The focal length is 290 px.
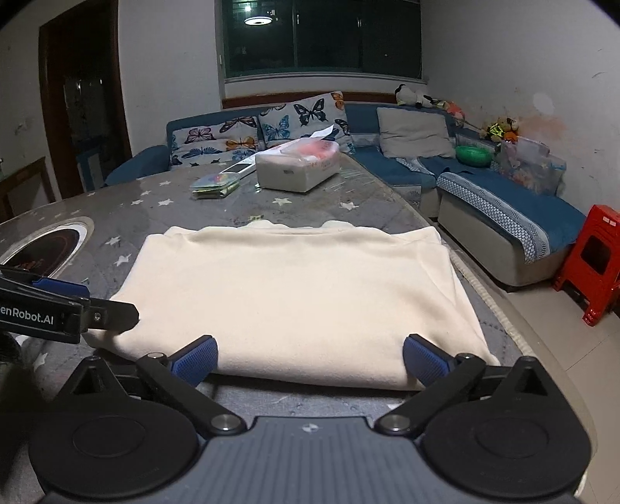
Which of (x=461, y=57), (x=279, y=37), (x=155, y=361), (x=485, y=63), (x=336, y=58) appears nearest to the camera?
(x=155, y=361)

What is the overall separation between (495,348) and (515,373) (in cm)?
11.9

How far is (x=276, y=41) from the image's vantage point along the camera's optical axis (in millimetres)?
2111

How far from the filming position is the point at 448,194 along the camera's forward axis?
57.93 inches

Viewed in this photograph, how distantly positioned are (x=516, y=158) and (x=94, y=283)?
2.007m

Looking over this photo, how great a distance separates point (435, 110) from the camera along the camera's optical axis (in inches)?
77.67

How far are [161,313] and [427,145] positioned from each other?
217.2cm

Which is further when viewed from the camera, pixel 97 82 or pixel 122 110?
pixel 97 82

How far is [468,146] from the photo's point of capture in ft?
5.562

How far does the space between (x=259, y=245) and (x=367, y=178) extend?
27.2cm

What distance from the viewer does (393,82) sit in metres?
2.317

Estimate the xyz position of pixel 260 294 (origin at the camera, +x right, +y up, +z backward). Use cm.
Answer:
(-3.2, -1.7, -18.6)

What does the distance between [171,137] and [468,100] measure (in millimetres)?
2436

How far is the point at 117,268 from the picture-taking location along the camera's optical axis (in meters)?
0.258

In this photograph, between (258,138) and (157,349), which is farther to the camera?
(258,138)

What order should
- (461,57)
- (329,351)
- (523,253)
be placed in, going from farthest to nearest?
(461,57), (523,253), (329,351)

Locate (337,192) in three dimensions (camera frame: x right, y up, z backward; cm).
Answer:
(3.9, 10.7, -39.5)

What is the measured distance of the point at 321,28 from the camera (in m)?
2.091

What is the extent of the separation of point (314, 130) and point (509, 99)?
1.525 metres

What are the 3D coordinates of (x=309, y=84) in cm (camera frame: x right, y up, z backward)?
(-0.7, 163.3, -218.6)

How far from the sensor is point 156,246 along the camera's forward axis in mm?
233

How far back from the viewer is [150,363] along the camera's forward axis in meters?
0.081
